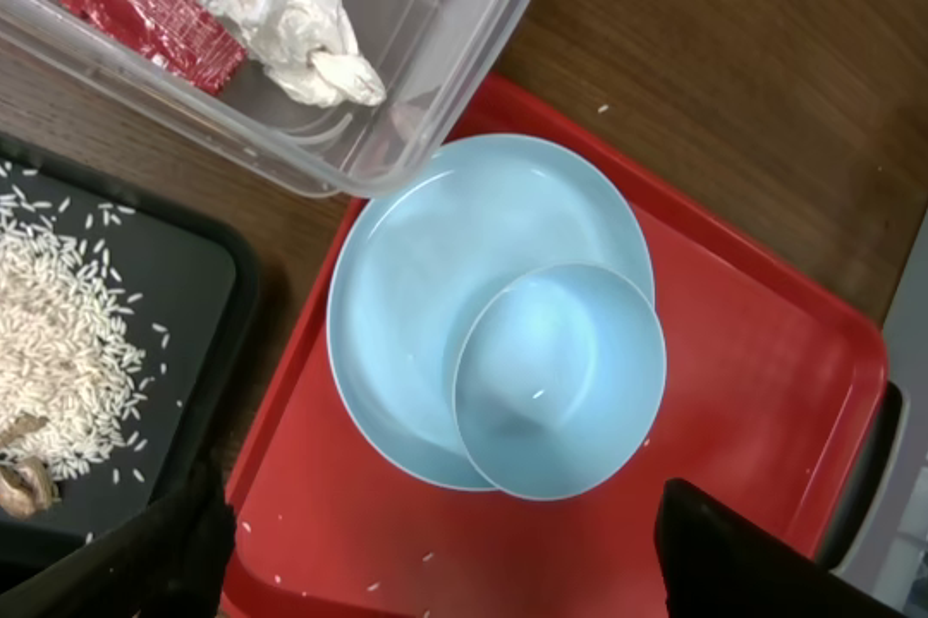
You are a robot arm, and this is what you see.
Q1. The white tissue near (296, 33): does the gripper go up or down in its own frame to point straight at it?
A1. up

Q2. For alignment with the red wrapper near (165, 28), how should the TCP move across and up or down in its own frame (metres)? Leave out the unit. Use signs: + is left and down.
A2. (0.105, -0.076)

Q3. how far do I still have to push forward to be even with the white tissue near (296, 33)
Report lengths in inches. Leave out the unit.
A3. 6.9

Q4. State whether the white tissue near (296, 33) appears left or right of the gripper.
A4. left

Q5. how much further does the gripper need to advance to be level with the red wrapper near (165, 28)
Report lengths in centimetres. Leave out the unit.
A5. 16.4

